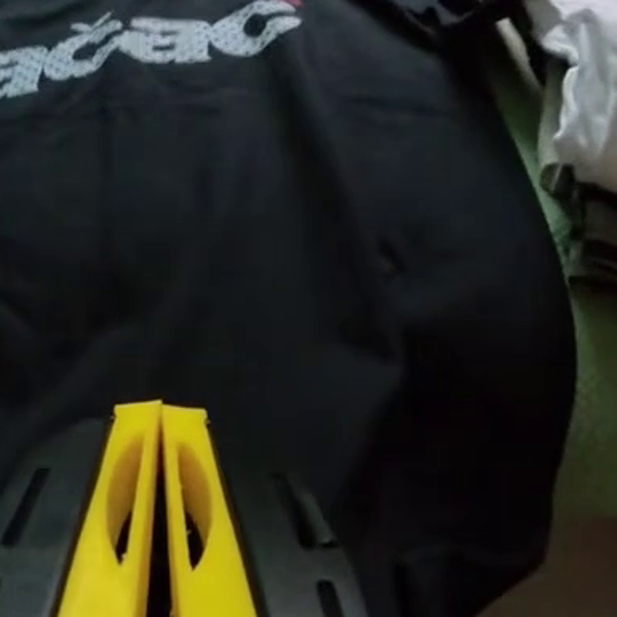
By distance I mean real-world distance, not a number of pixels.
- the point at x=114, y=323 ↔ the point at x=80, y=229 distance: 0.07 metres
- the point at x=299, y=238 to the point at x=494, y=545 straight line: 0.18 metres
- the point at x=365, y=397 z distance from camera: 0.17 metres
